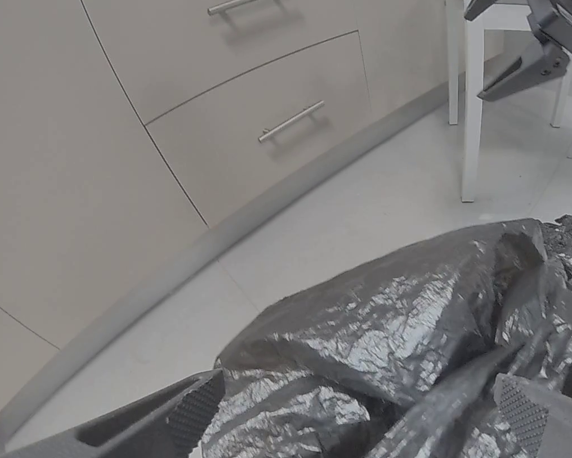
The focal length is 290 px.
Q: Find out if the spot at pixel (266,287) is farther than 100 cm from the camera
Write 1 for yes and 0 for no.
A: 0
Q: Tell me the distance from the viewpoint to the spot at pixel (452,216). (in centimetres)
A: 52.9 cm
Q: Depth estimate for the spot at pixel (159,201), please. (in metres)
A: 0.485 m
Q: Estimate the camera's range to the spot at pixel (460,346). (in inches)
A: 4.5 in
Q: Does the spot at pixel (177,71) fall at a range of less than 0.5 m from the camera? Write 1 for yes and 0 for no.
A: 1
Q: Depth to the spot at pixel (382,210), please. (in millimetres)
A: 606 mm
